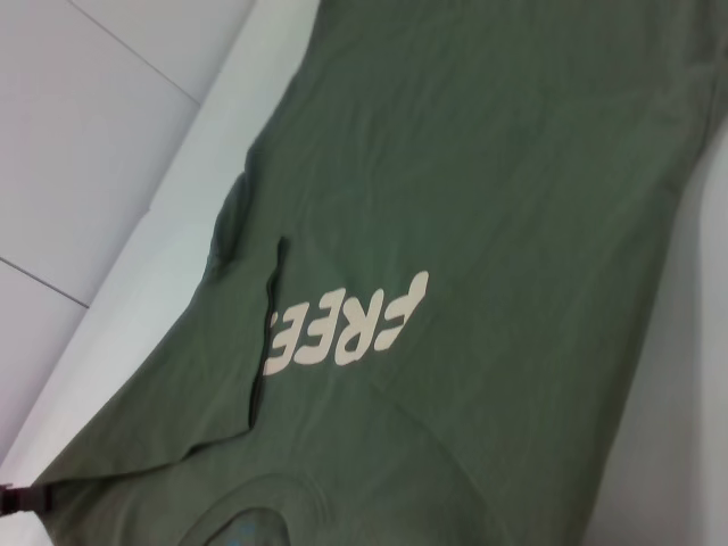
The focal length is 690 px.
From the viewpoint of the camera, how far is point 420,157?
0.475 m

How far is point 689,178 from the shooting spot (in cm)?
30.2

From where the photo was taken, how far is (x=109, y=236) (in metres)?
1.010

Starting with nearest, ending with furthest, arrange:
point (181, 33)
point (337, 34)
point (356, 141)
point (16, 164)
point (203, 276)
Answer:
point (356, 141), point (203, 276), point (337, 34), point (16, 164), point (181, 33)

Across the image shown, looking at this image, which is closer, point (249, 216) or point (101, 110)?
point (249, 216)

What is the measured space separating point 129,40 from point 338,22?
43.6cm

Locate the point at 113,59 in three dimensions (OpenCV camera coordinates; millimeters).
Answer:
(-387, -326, 1048)

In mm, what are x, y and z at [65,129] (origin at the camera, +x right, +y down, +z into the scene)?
(-432, -208, 987)

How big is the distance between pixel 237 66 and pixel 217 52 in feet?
0.404

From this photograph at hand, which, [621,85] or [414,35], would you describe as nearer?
[621,85]

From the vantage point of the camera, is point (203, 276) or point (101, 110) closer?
point (203, 276)

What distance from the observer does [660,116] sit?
0.331m

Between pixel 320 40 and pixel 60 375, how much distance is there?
1.734ft

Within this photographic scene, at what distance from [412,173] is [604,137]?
0.149m

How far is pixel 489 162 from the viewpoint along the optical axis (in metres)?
0.411

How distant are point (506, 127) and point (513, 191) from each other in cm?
5.8

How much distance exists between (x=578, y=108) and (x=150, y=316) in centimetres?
51.5

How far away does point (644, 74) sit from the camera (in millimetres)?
354

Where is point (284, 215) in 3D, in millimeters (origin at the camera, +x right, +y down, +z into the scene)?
(-75, -53, 600)

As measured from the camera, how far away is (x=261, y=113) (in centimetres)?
84.3

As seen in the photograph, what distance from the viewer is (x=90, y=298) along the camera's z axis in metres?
0.979

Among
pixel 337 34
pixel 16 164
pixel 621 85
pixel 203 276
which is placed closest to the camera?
pixel 621 85

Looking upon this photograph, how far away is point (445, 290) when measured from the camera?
1.216 feet
